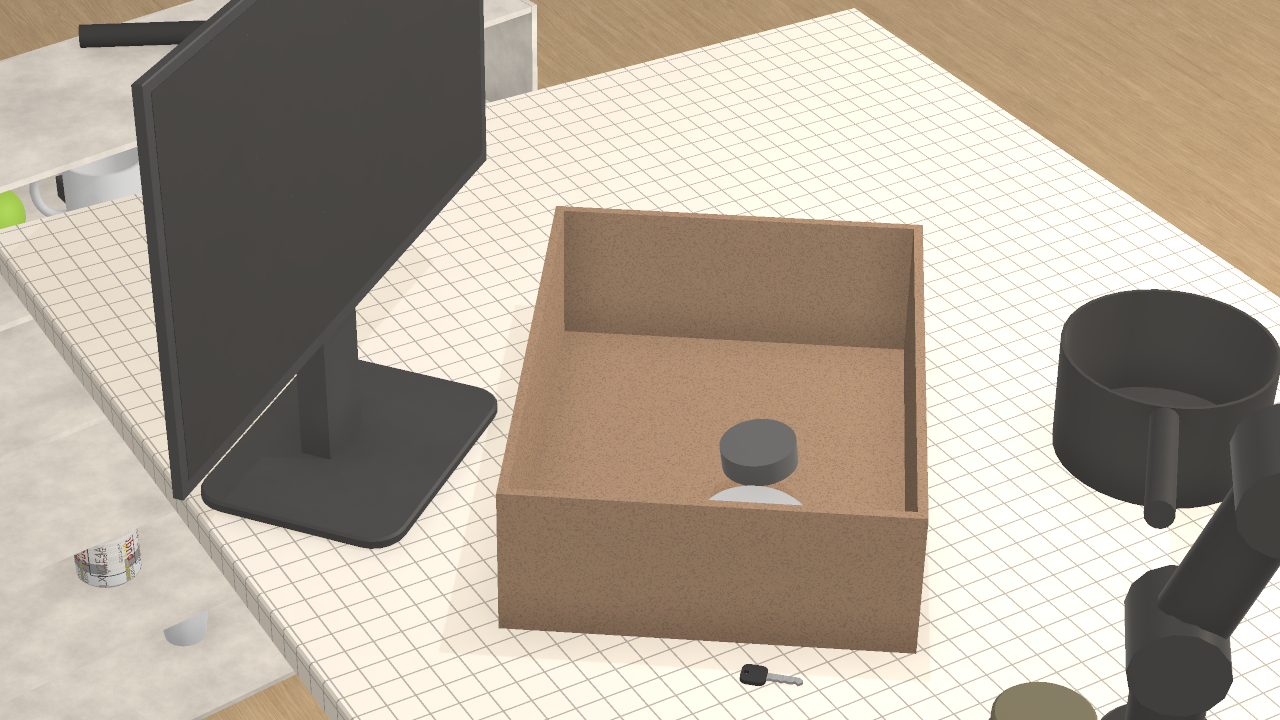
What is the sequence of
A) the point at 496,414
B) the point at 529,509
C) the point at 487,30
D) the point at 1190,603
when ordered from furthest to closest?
the point at 487,30
the point at 496,414
the point at 529,509
the point at 1190,603

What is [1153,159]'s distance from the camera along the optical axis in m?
4.232

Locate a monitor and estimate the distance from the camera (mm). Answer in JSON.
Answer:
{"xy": [290, 244], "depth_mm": 1899}

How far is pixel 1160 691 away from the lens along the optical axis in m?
1.709

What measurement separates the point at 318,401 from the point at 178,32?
2.931ft

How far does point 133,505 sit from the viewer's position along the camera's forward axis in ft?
9.555

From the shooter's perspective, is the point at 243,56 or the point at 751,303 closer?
the point at 243,56

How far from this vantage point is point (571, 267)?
87.01 inches

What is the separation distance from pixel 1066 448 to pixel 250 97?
70.9 cm

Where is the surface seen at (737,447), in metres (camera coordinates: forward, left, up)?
(2.018, -0.074, -0.066)

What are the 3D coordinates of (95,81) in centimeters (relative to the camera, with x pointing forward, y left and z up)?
(276.5, 56.5, 28.9)

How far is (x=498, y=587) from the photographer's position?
1900 millimetres

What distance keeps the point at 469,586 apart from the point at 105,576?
1.166 metres

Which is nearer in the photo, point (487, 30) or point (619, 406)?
point (619, 406)

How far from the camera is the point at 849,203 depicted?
2.437 m

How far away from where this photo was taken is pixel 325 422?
6.743 ft

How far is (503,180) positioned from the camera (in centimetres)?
246.3

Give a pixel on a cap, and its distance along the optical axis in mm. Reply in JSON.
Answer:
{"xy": [759, 452], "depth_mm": 2010}

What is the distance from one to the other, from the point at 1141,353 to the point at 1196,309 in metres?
0.060
